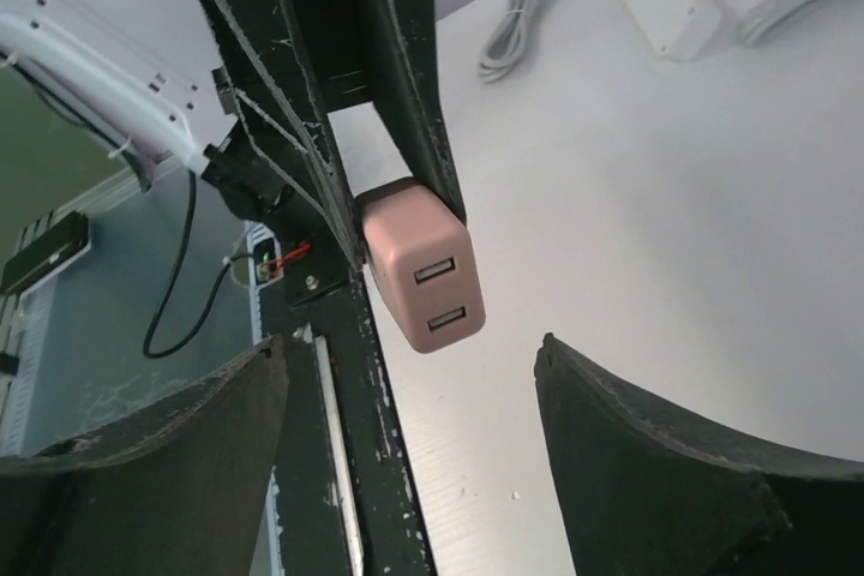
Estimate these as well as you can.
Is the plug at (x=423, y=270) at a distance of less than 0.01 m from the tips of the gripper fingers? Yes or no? No.
